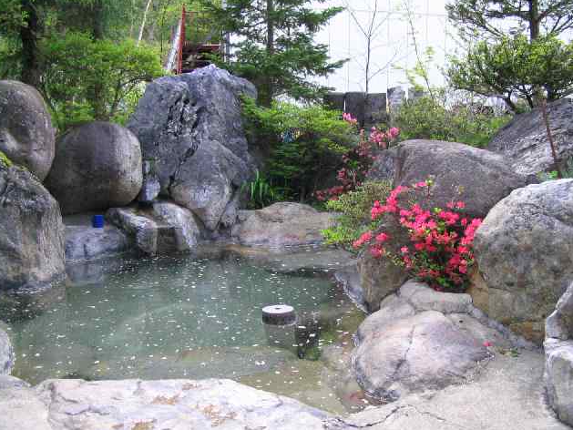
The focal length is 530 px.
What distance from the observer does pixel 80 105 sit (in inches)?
404

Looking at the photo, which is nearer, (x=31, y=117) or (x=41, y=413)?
(x=41, y=413)

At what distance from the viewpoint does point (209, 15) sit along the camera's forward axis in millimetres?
13031

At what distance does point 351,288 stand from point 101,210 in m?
5.00

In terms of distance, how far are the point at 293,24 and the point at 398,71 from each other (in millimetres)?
4179

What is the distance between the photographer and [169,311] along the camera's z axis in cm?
639

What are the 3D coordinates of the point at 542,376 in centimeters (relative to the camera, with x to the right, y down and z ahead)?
(183, 116, 380)

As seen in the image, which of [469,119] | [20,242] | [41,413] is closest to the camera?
[41,413]

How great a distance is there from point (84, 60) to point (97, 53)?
0.91 ft

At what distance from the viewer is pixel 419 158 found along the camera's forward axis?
19.5 feet

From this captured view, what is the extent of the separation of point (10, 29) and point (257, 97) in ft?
18.1

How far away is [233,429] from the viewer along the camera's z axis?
3.32 meters

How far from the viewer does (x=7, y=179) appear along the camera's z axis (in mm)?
6887

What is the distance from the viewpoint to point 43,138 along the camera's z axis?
7809 millimetres

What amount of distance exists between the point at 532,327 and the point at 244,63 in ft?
33.1

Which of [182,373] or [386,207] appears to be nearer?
[182,373]

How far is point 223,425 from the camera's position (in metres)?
3.35

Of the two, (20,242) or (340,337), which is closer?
(340,337)

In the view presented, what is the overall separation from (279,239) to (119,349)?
5108 mm

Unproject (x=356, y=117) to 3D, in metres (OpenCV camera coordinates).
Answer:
(1.84, -2.55, 13.91)

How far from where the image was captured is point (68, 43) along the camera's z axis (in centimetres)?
924

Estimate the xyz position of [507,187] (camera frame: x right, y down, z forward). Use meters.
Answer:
(2.22, -0.28, 5.31)

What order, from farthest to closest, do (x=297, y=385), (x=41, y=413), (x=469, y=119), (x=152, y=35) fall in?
(x=152, y=35), (x=469, y=119), (x=297, y=385), (x=41, y=413)
